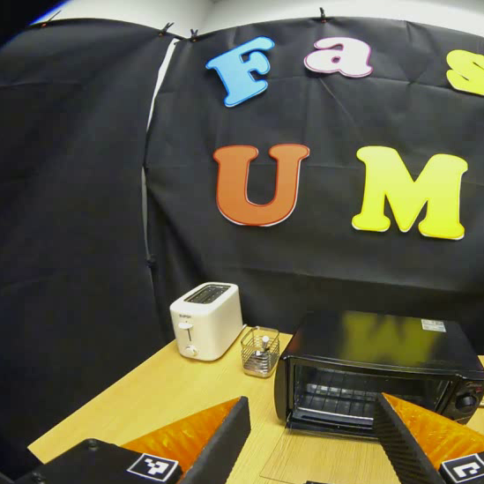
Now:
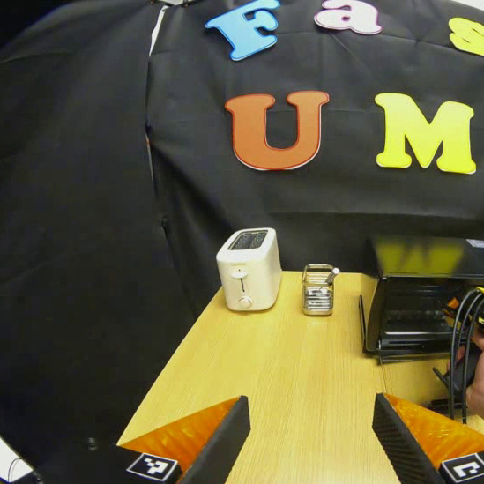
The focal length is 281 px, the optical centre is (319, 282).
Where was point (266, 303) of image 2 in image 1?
[211, 355]
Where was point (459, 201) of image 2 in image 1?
[441, 270]
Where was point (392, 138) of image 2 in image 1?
[371, 198]
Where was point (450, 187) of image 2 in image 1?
[432, 254]
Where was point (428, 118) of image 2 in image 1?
[414, 175]
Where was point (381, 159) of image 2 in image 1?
[357, 221]
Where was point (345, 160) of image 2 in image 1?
[320, 221]
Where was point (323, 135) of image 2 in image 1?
[301, 192]
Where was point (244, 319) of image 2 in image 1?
[189, 366]
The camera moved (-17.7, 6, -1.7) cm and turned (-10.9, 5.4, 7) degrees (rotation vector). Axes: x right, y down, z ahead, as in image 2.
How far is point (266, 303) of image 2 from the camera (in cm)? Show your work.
Match in image 1: (211, 355)
Lens distortion: too large to triangulate
Depth ~ 61.7 cm
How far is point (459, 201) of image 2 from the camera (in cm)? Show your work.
Match in image 1: (441, 270)
Lens distortion: too large to triangulate
Depth ~ 76.7 cm
